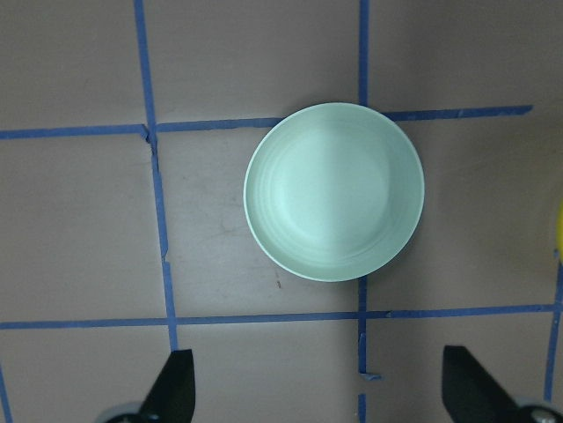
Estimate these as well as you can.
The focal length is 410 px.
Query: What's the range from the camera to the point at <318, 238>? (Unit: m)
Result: 0.488 m
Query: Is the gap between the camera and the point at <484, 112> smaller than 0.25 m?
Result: No
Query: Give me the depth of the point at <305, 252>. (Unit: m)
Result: 0.489 m
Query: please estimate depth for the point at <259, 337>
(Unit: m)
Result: 0.524 m
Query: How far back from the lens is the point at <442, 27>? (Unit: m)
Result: 0.436 m
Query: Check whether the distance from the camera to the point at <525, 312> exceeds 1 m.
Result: No
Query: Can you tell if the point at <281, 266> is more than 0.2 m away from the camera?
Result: Yes
